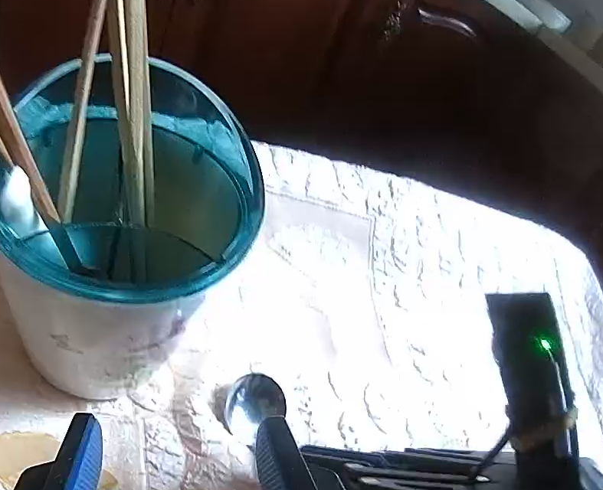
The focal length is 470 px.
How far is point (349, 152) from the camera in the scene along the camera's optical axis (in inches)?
44.41

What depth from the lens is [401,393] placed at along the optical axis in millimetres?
327

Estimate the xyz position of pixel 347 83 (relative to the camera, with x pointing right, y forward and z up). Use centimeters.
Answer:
(11.2, 97.8, 34.7)

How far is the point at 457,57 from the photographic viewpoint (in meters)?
0.99

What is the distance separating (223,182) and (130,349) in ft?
0.29

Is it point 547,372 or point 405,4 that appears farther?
point 405,4

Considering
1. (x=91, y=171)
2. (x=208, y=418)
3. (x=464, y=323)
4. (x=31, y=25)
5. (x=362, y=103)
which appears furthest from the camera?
(x=362, y=103)

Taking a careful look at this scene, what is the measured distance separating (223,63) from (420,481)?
0.85 meters

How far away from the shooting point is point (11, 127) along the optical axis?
5.16 inches

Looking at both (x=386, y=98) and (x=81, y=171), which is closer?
(x=81, y=171)

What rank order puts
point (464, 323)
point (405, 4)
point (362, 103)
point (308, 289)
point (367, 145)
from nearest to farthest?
point (308, 289) → point (464, 323) → point (405, 4) → point (362, 103) → point (367, 145)

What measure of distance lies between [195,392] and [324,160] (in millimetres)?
219

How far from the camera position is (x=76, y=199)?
0.21 m

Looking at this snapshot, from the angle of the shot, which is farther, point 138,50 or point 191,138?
point 191,138

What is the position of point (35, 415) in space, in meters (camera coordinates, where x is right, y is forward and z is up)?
(-0.133, 0.201, -0.086)

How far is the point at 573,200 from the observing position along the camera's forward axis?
2.925 ft

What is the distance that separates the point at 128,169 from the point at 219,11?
2.267ft

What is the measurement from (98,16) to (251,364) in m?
0.21

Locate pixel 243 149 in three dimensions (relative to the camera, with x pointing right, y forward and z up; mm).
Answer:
(-26, 216, 44)

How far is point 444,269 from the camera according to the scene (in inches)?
16.57

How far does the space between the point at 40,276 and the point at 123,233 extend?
54mm

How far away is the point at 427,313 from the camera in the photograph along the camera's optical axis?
39.2cm

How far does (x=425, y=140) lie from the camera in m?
1.15
